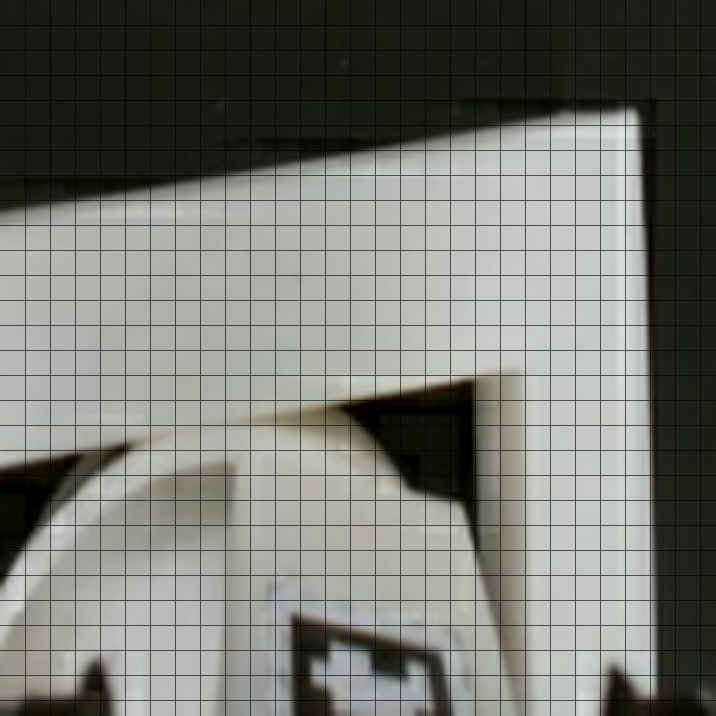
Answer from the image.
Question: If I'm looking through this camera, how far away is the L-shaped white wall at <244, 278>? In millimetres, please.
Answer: Approximately 117 mm.

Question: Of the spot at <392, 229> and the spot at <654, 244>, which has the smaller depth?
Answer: The spot at <392, 229>.

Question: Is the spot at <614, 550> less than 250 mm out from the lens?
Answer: Yes.

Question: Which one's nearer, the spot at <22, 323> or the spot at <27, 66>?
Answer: The spot at <22, 323>.

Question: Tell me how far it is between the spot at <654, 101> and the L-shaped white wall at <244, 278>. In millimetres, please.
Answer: Approximately 84 mm.

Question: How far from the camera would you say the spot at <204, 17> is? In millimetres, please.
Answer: Approximately 140 mm.

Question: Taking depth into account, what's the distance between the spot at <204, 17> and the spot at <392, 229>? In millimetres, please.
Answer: Approximately 46 mm.

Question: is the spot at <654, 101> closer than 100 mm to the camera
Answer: No.

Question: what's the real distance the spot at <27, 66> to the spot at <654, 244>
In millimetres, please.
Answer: Approximately 119 mm.

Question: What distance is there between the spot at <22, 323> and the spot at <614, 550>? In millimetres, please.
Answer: Approximately 94 mm.

